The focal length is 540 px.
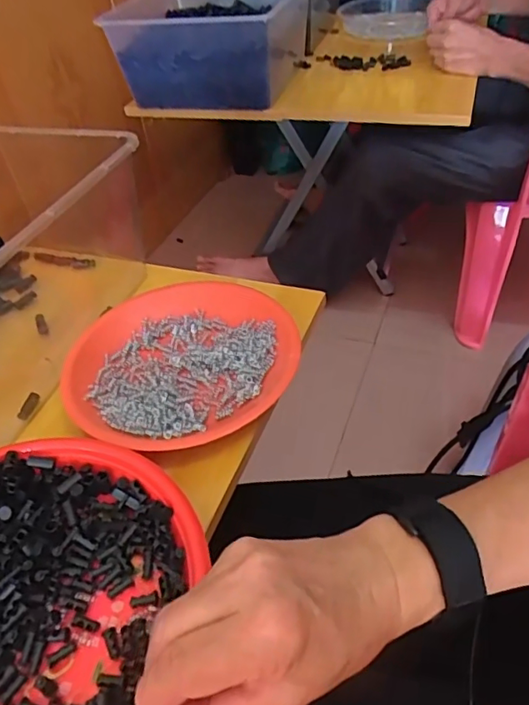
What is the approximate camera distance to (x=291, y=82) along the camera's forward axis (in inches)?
41.79

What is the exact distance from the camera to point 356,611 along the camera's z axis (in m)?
0.23

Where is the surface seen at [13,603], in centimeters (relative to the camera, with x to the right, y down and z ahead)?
(-14.8, 14.8, 32.3)

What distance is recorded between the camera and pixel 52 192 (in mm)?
1031

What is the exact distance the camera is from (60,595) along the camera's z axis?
332 millimetres

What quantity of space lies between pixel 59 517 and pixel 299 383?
83.4cm

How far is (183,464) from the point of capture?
40.9 centimetres

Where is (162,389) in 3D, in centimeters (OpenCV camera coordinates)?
(-8.3, 3.1, 44.4)

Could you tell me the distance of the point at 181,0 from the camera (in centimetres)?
104.6

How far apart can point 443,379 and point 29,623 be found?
3.160 feet

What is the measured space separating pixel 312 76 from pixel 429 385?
663mm

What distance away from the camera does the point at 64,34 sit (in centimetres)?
106.8

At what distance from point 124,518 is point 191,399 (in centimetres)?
11.5

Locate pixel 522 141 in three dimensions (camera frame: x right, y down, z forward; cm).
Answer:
(43.5, -35.7, 90.1)

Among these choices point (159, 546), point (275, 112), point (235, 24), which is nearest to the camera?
point (159, 546)

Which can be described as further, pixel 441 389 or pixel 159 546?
pixel 441 389

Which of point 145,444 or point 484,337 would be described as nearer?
point 145,444

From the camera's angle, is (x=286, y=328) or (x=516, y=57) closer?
(x=286, y=328)

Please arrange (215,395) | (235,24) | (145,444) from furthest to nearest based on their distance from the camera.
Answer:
1. (235,24)
2. (215,395)
3. (145,444)

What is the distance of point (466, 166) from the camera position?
92.1 cm

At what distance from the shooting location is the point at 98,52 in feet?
3.67

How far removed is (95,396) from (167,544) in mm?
156

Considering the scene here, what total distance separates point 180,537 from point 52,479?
110 millimetres
